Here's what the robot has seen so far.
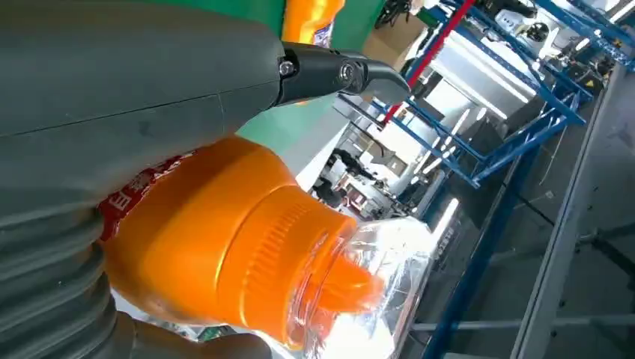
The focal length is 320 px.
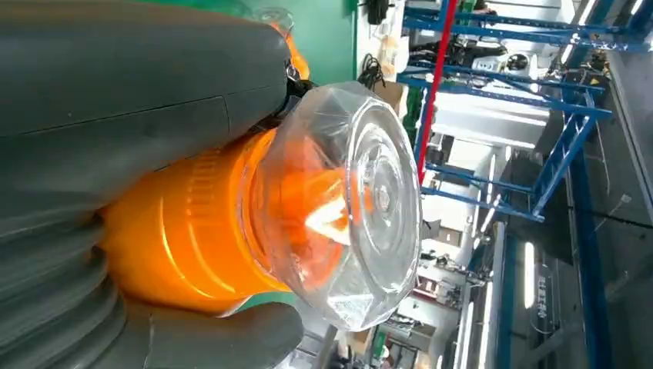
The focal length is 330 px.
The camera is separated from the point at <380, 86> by 0.966 metres.
